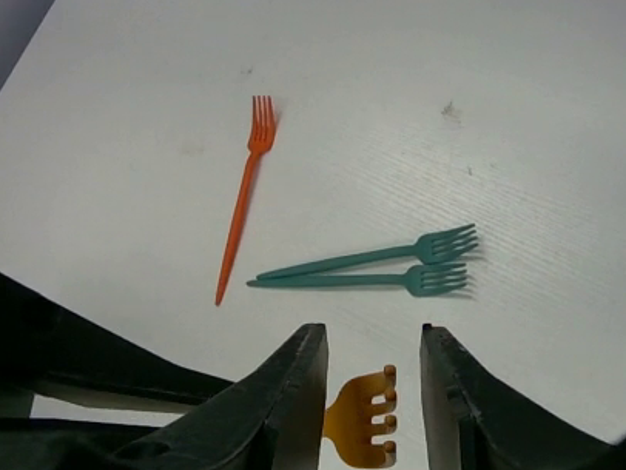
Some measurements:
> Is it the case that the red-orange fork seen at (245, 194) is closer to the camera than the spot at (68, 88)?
yes
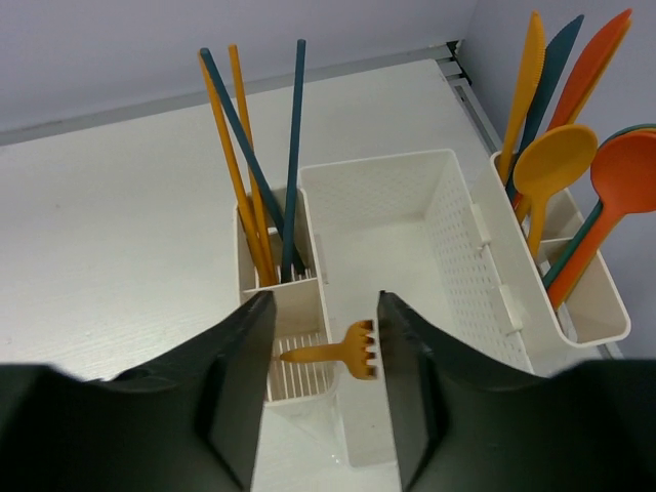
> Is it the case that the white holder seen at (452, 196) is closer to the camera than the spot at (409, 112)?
yes
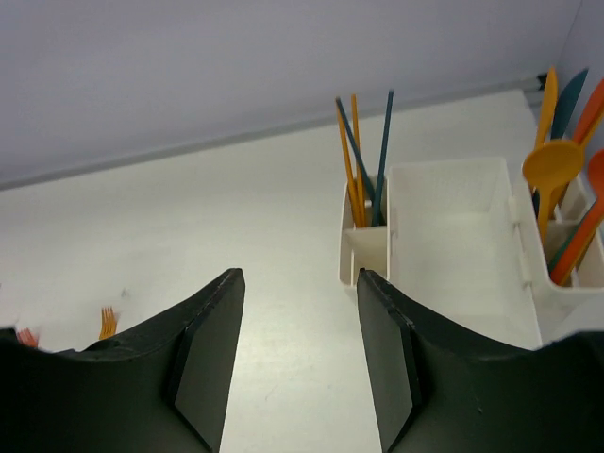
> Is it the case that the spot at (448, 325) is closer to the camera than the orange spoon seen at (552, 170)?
yes
